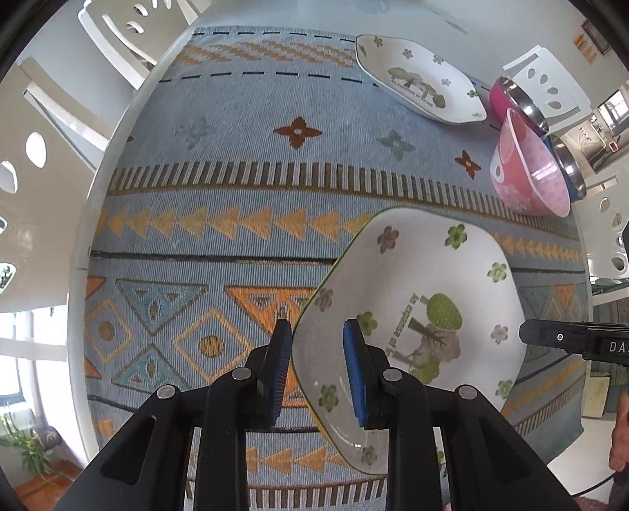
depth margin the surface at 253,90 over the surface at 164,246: 5 centimetres
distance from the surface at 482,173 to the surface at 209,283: 31 centimetres
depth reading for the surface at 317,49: 26 centimetres
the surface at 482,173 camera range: 24 centimetres
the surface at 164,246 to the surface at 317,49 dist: 32 centimetres
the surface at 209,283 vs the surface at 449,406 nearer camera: the surface at 449,406
